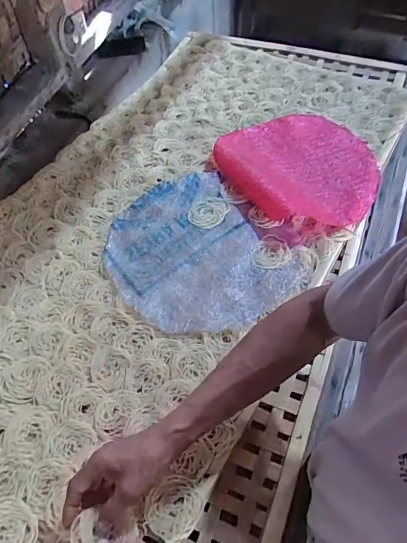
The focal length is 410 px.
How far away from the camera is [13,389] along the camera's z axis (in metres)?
0.611

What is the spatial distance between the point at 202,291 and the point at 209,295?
1.3 centimetres

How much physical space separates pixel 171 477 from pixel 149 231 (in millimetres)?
415

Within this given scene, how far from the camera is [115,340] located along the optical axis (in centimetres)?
65.3

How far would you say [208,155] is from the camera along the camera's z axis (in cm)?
85.5

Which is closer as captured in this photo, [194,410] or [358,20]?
[194,410]

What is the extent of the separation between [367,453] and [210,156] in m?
0.656

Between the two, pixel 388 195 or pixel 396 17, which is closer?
pixel 388 195

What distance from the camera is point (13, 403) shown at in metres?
0.600

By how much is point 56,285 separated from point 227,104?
0.555 m

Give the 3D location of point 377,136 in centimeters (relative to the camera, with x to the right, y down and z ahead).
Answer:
(35.3, -27.4, 84.1)

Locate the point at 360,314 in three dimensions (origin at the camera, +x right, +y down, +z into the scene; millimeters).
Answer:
(153, 42, 403)

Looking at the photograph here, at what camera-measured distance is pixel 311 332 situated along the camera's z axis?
0.470 metres

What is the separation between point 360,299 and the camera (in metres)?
0.401

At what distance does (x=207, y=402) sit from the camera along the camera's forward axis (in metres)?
0.463

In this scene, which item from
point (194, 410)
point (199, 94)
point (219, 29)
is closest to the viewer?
point (194, 410)

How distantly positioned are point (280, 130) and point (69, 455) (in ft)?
2.331

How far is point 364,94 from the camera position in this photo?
90.0cm

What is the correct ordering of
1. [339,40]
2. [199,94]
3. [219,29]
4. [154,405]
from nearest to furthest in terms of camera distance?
[154,405], [199,94], [219,29], [339,40]

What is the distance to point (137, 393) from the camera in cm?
60.4

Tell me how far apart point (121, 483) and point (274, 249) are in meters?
0.441

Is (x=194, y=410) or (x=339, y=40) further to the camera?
(x=339, y=40)

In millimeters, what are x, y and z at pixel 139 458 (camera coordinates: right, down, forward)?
(-69, 203, 447)
